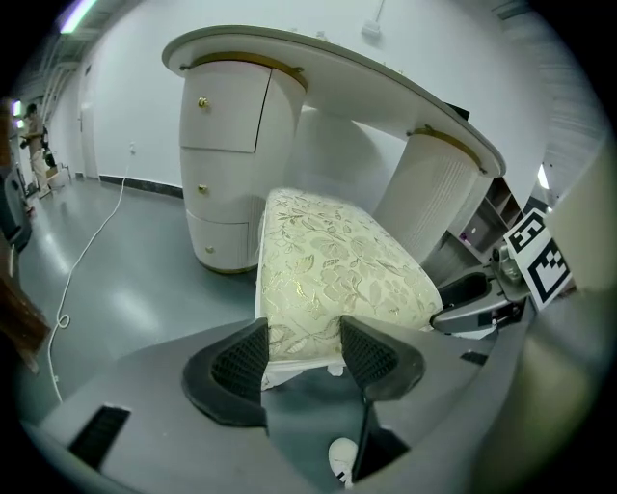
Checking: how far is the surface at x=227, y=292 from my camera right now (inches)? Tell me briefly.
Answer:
Somewhere near 21 in.
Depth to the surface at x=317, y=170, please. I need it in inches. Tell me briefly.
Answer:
Somewhere near 30 in.
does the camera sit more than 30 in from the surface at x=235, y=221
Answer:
No.
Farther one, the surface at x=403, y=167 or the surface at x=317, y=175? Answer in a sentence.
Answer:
The surface at x=317, y=175 sits farther back.
